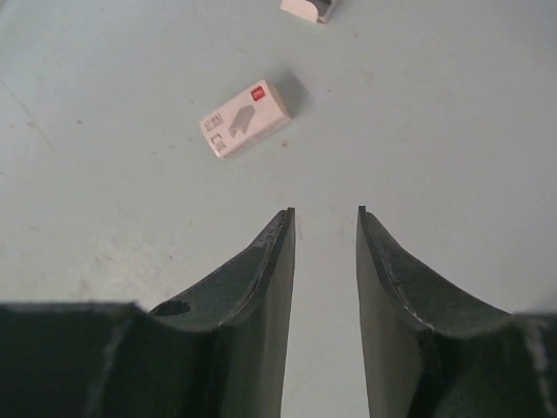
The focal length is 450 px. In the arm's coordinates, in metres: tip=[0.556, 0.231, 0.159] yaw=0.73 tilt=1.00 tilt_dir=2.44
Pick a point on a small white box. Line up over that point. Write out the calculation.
Small white box: at (253, 113)
Where the gripper would land: (372, 216)
Gap right in the image ≈ -0.074 m
Gap up in the image ≈ 0.065 m
Image right, in the arm's axes = (cos(yaw), sin(yaw)) = (cos(0.73), sin(0.73)) = (0.745, 0.667)
Image up, in the arm's axes = (-sin(yaw), cos(yaw)) = (-0.667, 0.745)
Move = gap right × image right + gap up × image up = -0.074 × (0.745, 0.667) + 0.065 × (-0.667, 0.745) = (-0.098, -0.001) m
Target = tip + move = (0.556, 0.231) + (-0.098, -0.001) = (0.458, 0.230) m
Distance to move = √((-0.098)² + (-0.001)²) = 0.098 m
Lined up before moving (within 0.02 m)? 0.098 ≥ 0.02, so no
